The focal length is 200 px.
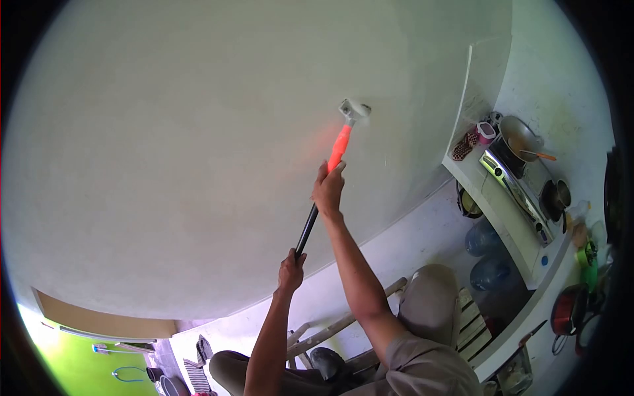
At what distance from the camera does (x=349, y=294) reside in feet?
1.344

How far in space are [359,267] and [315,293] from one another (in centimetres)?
136.1

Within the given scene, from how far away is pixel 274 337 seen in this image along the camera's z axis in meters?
0.369

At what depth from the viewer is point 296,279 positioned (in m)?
0.523

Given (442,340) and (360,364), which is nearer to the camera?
(442,340)

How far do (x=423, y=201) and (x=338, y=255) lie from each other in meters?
1.560

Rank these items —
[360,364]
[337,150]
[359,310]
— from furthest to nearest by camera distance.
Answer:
[360,364] > [337,150] > [359,310]

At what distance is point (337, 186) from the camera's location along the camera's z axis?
47.6 cm

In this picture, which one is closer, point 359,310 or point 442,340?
point 442,340

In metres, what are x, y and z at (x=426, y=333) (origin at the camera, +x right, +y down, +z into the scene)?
(0.203, 0.236, 0.252)

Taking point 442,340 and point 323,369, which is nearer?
point 442,340

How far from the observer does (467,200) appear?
4.541ft

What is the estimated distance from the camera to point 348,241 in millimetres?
438

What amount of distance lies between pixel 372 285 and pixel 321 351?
413 mm

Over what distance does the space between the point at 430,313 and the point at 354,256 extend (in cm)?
20.8

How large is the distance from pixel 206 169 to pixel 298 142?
0.222m

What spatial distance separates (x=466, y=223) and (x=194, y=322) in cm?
323.2

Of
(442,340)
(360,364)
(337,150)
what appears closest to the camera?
(442,340)

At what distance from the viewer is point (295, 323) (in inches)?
61.67

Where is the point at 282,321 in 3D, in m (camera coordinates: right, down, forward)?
(-0.066, 0.298, 0.422)

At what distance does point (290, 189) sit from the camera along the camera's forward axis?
591mm

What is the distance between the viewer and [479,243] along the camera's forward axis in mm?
1154

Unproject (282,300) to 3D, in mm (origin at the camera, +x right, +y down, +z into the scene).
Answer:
(-68, 256, 463)
